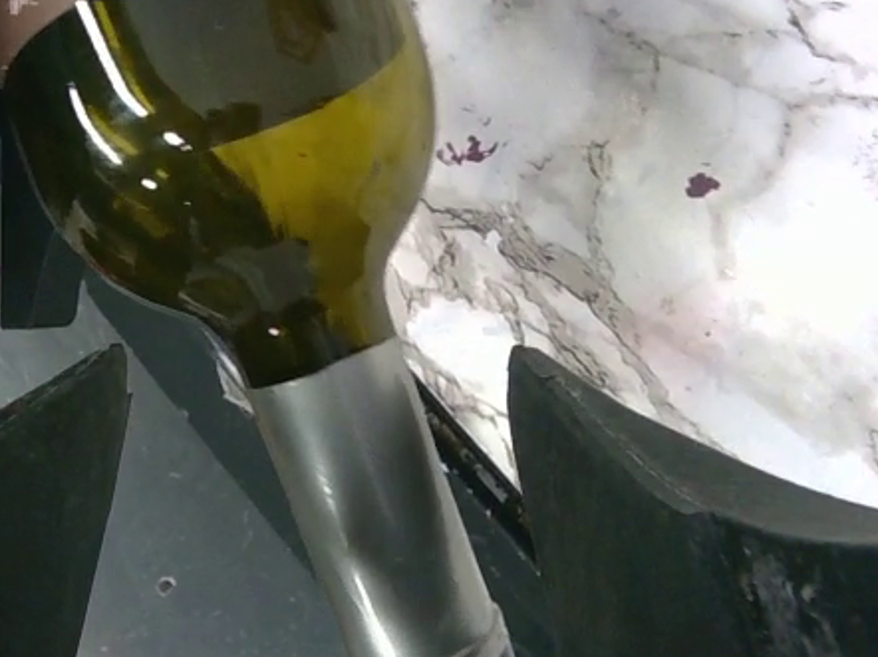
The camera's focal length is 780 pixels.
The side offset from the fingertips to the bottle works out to 14 millimeters to the left.
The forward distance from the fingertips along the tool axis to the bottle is 12 millimeters.
